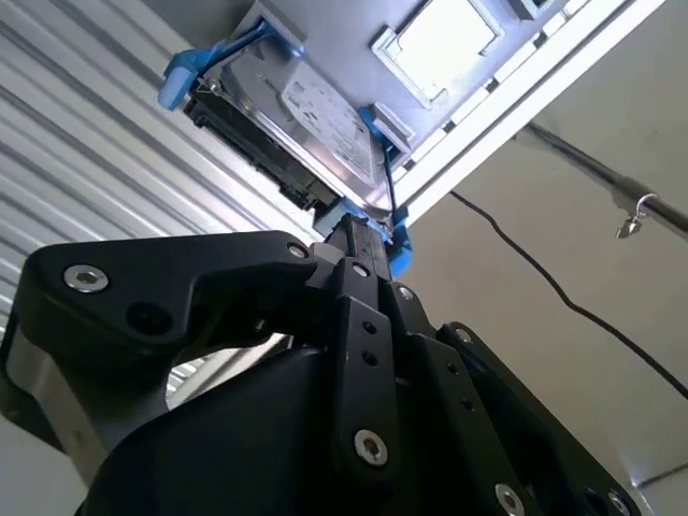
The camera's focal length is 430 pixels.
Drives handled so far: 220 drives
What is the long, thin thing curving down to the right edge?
It is a black cable.
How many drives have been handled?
220 drives
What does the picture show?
A black robot gripper is at a hard drive in a blue holder beside a grey metal case, with ribbed metal on the left.
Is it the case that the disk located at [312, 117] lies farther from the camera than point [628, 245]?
no
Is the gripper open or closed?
Its fingertips are closed together.
